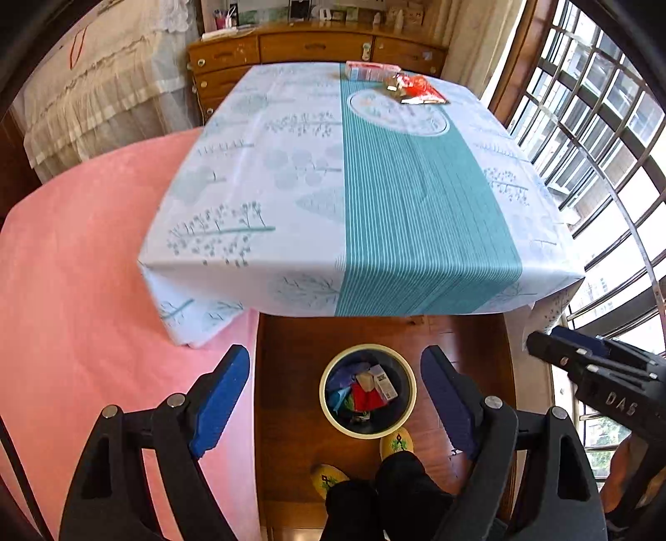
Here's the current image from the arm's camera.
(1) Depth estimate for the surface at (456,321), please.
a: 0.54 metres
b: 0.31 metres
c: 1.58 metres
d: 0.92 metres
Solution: d
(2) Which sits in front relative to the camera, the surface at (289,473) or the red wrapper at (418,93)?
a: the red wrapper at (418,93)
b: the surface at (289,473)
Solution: a
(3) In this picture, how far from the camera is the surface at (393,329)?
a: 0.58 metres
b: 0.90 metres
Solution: b
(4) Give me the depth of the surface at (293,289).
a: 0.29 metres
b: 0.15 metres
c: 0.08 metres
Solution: a
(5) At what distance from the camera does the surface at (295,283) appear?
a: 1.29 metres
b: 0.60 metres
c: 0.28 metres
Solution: c
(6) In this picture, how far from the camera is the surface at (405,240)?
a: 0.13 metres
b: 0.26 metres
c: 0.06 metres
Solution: b
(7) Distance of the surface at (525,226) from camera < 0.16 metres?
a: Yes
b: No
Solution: b
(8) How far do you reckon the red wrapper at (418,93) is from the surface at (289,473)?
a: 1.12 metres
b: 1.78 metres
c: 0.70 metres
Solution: a
